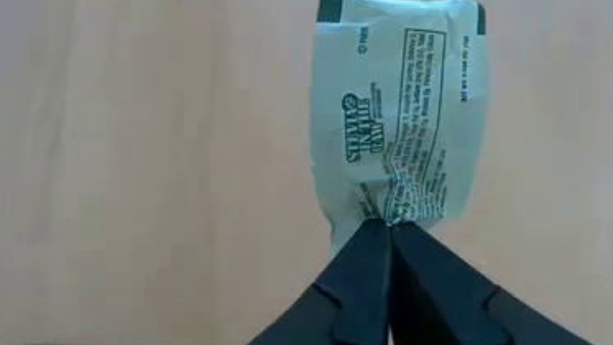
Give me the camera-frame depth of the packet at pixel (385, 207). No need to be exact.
4 in
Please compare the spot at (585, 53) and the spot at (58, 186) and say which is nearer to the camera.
The spot at (58, 186)
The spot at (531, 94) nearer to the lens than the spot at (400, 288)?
No
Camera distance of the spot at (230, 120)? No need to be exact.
7 in
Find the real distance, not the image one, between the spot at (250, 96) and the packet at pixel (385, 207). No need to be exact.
4 in
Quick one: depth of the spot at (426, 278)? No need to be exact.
3 in
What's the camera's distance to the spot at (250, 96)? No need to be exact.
7 in
